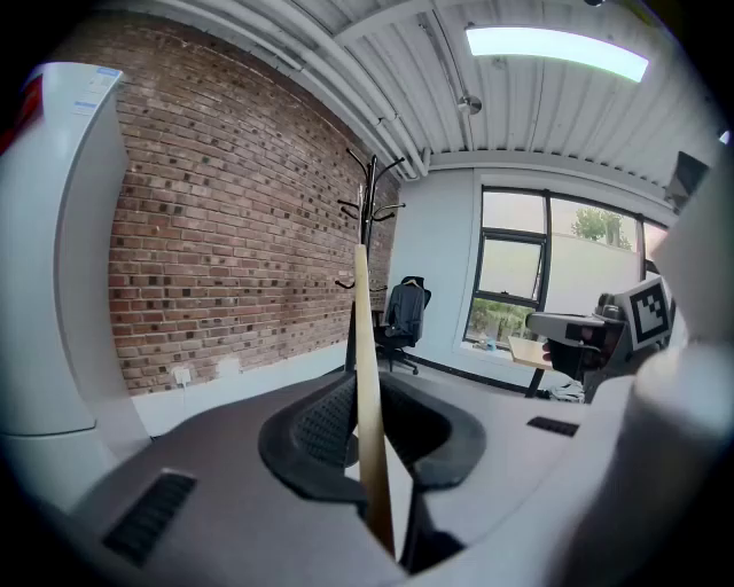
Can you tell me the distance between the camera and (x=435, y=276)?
7.160 feet

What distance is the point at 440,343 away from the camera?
213.1 cm

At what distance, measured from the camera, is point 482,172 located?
5.896 feet

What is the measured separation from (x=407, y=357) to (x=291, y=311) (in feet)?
5.670

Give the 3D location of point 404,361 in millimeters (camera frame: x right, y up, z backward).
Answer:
(467, -881, -2055)

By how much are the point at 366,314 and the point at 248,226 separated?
109.6cm

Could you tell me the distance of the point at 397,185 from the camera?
2.316m

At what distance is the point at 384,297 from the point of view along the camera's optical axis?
8.362ft

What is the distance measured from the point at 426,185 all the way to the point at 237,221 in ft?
7.919

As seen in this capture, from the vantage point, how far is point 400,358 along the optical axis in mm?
2092

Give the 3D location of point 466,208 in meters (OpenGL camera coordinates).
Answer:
(1.300, 1.099, -1.958)

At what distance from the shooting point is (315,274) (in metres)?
1.388

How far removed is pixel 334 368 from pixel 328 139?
2.197 meters

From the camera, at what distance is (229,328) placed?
0.870 m

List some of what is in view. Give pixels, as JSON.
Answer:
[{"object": "hanger", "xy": [362, 321]}]

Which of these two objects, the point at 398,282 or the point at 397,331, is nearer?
the point at 397,331

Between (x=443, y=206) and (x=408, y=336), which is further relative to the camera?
(x=443, y=206)
